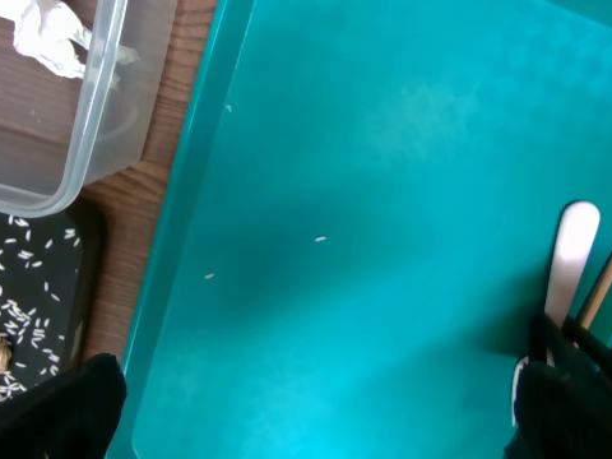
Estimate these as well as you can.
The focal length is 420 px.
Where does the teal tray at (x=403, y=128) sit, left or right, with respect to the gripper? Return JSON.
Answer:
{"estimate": "right"}
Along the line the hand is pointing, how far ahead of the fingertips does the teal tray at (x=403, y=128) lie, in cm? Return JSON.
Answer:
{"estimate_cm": 18}
